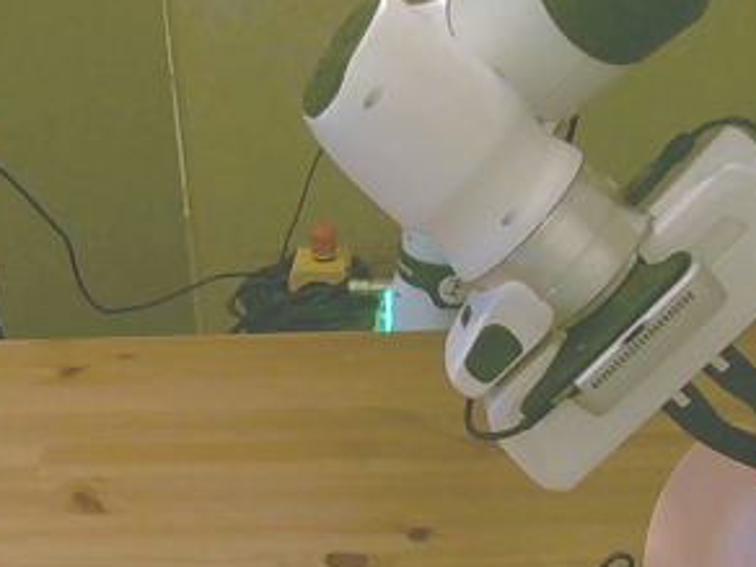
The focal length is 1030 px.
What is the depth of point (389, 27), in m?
0.483
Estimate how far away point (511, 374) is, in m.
0.531
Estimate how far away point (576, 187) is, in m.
0.493
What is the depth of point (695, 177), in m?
0.508
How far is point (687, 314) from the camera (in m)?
0.524
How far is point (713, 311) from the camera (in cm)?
52.3
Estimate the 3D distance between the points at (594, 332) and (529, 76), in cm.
13.3
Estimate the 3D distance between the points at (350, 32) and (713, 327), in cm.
23.6
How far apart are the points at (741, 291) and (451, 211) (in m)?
0.155
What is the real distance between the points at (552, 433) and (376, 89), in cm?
20.7
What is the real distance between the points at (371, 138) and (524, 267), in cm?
9.7
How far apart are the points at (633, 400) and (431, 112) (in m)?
0.188
